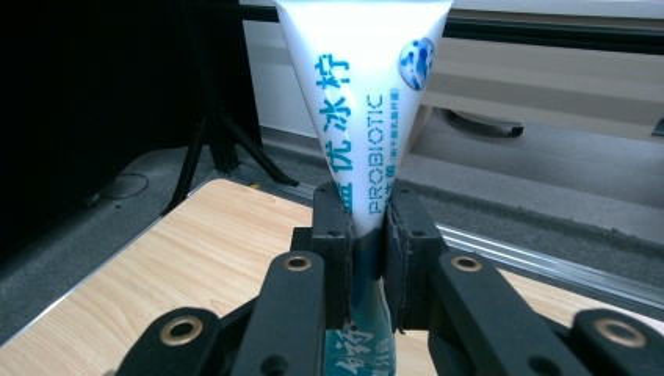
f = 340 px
The camera is separated from point <520, 137> by 1.7 metres.
Point <198, 133> has a depth from the camera of 1.5 metres.
Looking through the camera, point <362, 317> is about 0.1 metres away.
For point <306, 301> versus point <30, 251>, the deeper object is point <30, 251>.
The Euclidean distance from point <520, 137> to point <362, 317> measures 1.9 metres.
From the look of it, point <158, 215> is 1.4 metres from the camera.
The actual distance between point <306, 301> and point <158, 215> is close to 1.5 metres.
Straight-line distance, point <198, 133> to point <339, 234>: 1.5 metres.
